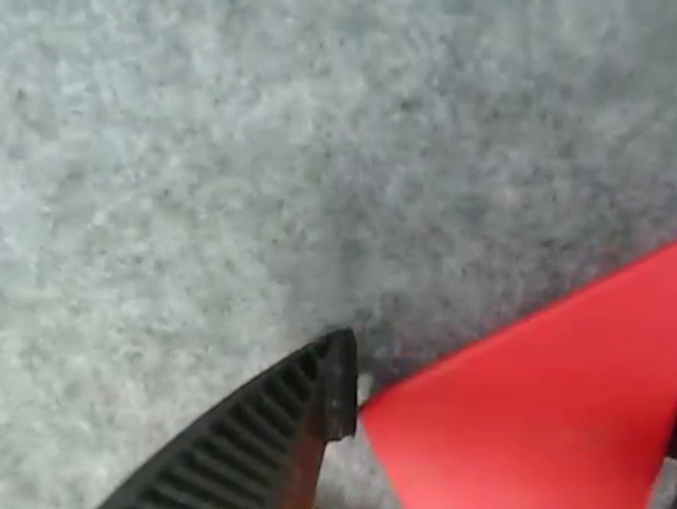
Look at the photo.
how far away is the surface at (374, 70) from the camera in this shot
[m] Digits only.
0.111

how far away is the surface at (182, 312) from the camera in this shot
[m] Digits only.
0.130

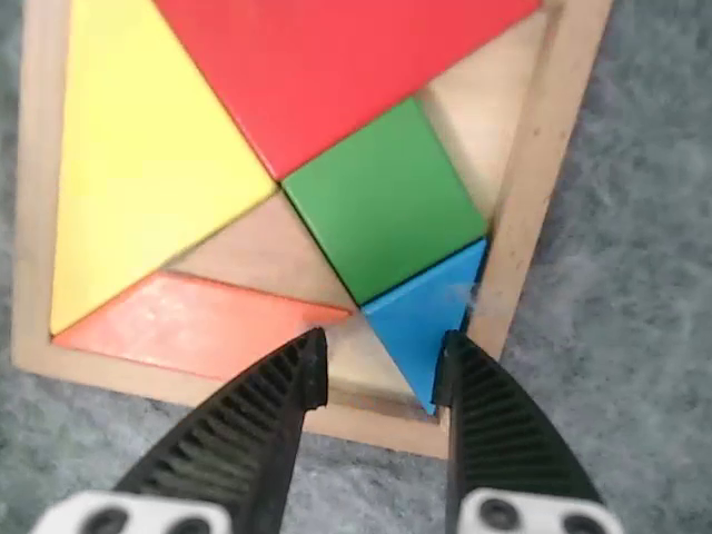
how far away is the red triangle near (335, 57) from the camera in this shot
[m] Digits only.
0.118

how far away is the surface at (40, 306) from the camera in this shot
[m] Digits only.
0.141

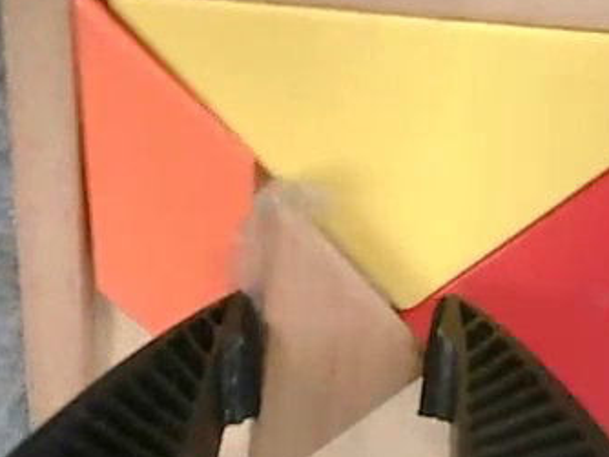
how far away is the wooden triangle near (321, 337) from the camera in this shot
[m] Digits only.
0.132

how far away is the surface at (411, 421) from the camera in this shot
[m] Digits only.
0.172

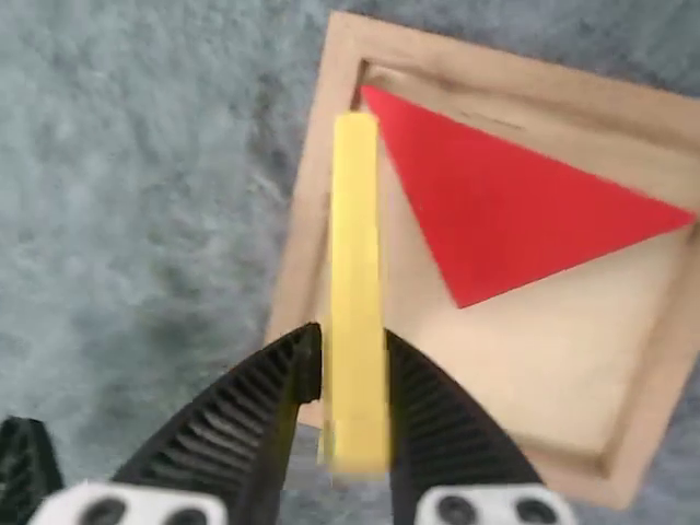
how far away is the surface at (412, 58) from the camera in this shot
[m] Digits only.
0.137

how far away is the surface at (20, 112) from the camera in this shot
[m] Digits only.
0.169

